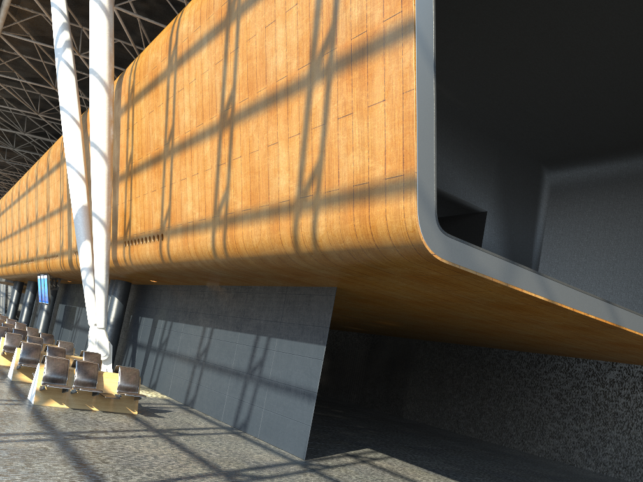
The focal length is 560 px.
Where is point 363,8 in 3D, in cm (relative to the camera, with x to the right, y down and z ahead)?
(48, -264, 676)

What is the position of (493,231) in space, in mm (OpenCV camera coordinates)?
(4838, -257, 15920)

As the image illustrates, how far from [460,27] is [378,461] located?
8.44 meters

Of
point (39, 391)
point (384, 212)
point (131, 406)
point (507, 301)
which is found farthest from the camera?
point (131, 406)

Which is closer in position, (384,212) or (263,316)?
(384,212)

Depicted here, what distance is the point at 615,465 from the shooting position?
1502cm

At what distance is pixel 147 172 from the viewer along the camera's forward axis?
42.3 ft

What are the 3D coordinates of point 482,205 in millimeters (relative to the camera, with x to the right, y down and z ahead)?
(4428, -950, 15687)

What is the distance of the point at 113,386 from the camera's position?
1076 centimetres

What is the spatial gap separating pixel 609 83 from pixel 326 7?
781cm

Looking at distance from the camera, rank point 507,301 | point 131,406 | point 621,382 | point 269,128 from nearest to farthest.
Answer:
1. point 507,301
2. point 269,128
3. point 131,406
4. point 621,382

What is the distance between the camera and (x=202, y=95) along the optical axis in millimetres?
10414

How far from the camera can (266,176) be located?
27.9 ft

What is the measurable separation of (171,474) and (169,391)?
8093 millimetres

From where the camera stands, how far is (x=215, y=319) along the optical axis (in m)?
13.4

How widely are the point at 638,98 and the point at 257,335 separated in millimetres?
9810

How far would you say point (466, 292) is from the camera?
7803mm

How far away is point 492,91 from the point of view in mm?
13407

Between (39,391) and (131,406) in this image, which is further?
(131,406)

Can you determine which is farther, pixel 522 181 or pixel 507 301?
pixel 522 181

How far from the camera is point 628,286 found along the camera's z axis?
583 inches

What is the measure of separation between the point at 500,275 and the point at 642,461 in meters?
11.5

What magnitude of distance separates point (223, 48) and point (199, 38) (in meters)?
1.06
